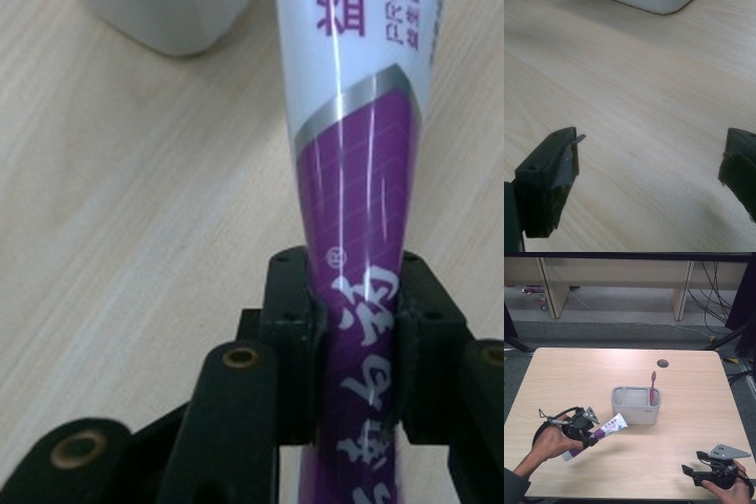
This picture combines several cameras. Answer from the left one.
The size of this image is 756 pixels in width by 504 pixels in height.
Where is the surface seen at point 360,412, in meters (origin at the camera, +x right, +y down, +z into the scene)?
(0.020, 0.029, 0.081)

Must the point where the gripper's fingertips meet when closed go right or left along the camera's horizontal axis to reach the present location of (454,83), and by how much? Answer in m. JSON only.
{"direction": "right", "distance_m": 0.056}

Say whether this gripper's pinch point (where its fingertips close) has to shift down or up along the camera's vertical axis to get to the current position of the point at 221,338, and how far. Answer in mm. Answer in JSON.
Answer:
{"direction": "down", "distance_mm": 24}

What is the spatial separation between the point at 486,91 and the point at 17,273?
0.19 metres

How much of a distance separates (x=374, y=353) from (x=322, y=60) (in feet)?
0.17

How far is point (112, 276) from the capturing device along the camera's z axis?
17.6 centimetres

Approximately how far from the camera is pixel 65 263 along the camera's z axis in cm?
17.9

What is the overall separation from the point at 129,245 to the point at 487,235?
0.14 metres

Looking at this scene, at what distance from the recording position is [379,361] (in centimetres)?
8.1

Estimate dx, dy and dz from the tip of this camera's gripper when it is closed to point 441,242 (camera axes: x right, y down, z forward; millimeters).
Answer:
(48, -11, 52)

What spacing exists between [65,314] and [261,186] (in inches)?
3.39

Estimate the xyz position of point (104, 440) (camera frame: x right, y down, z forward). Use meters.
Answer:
(-0.018, 0.024, 0.060)

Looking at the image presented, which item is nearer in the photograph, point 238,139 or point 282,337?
point 282,337

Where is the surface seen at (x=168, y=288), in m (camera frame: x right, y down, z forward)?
(-0.030, 0.014, 0.173)

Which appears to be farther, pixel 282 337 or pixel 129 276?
pixel 129 276

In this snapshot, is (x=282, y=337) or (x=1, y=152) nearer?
(x=282, y=337)

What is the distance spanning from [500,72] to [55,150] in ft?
0.58

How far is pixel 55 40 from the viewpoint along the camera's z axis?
189 millimetres

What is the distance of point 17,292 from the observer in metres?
0.18

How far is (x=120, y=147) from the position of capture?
181mm

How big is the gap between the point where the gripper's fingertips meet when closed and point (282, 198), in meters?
0.07

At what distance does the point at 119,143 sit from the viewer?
0.594 feet

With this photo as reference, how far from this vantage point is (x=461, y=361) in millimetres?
68

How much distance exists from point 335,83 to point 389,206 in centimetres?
2.3

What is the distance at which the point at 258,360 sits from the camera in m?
0.07
